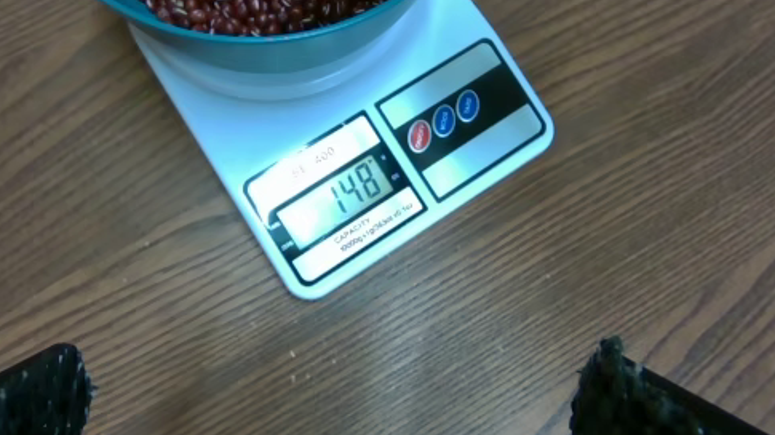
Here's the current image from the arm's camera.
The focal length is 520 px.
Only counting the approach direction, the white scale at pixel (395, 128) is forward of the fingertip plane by 164 mm.
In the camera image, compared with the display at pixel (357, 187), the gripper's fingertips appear lower.
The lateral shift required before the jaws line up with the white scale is 25 mm right.
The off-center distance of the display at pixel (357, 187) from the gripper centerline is 7 mm right.
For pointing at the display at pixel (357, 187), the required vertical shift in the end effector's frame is down.
